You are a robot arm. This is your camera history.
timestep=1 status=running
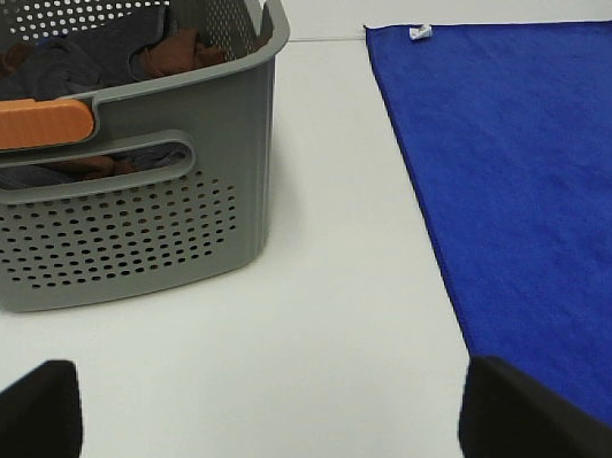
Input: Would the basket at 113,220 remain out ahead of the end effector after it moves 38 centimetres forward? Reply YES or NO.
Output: NO.
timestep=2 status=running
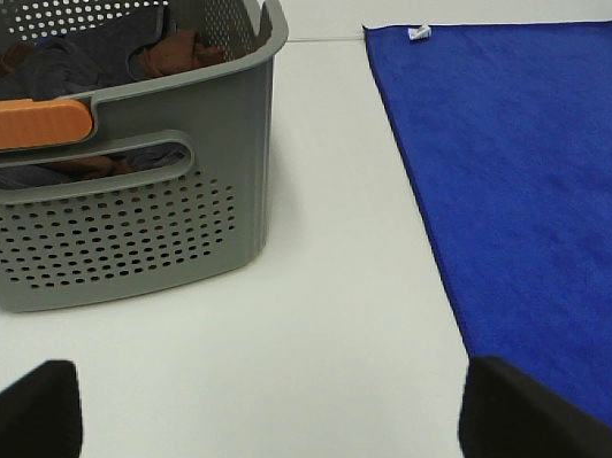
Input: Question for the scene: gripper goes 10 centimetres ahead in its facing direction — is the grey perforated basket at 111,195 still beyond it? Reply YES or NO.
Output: YES.
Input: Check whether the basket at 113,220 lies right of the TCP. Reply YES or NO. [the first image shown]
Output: NO.
